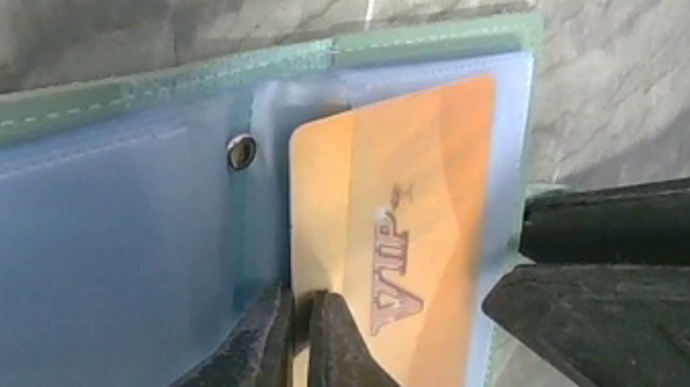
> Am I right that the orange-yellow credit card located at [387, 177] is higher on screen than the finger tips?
yes
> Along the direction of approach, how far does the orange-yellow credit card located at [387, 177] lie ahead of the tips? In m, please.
approximately 0.023 m
